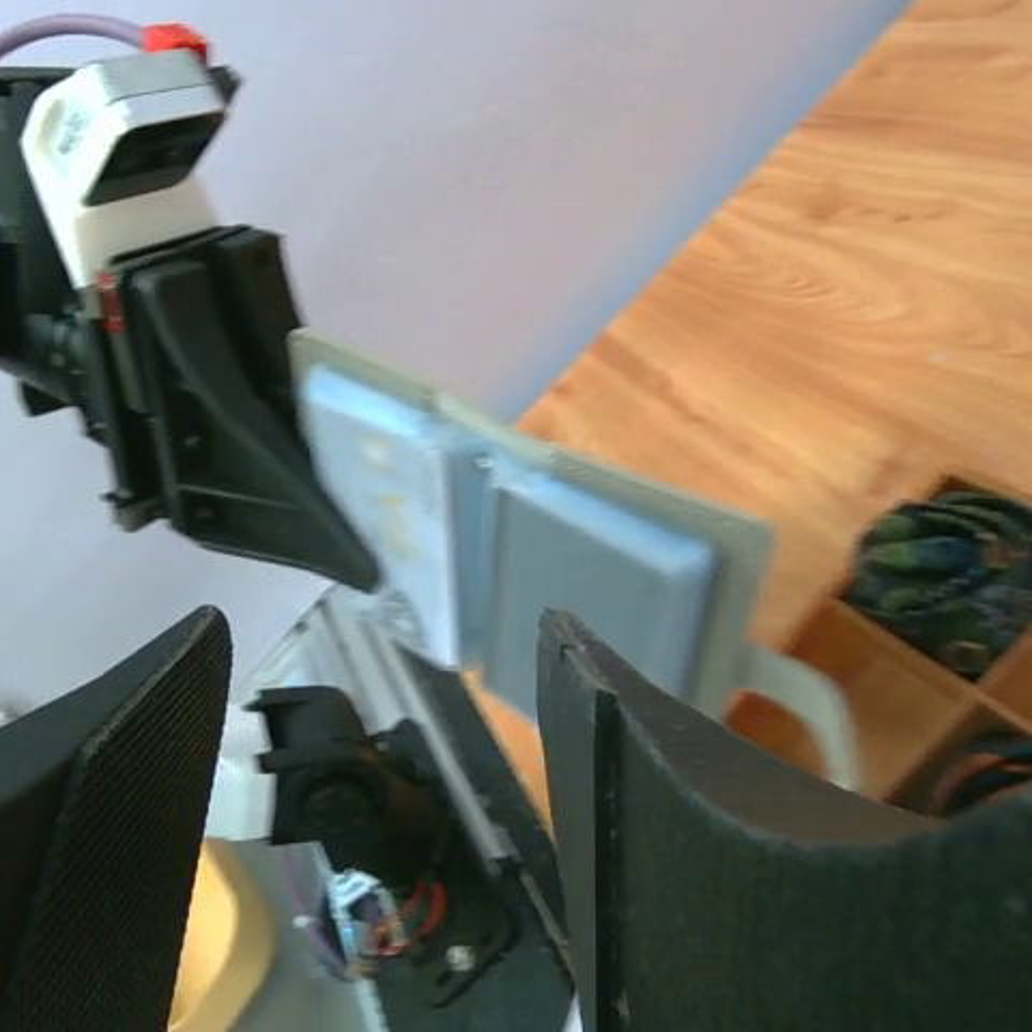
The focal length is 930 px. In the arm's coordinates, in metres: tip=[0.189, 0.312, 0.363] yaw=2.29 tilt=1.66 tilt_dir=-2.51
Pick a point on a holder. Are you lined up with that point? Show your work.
Holder: pixel (738, 564)
Where the gripper would land if it went straight down: below the picture
Error right in the picture ≈ 0.035 m
Error up in the picture ≈ 0.053 m
Picture right, in the arm's axes = (cos(yaw), sin(yaw)) = (cos(2.29), sin(2.29)) = (-0.659, 0.752)
Picture up, in the arm's axes = (-sin(yaw), cos(yaw)) = (-0.752, -0.659)
Move = error right * picture right + error up * picture up = 0.035 * (-0.659, 0.752) + 0.053 * (-0.752, -0.659) = (-0.063, -0.009) m
Goal = tip + move = (0.189, 0.312) + (-0.063, -0.009) = (0.126, 0.303) m
Length of the move = sqrt((-0.063)^2 + (-0.009)^2) = 0.064 m
Lined up (within 0.02 m)? 0.064 >= 0.02, so no
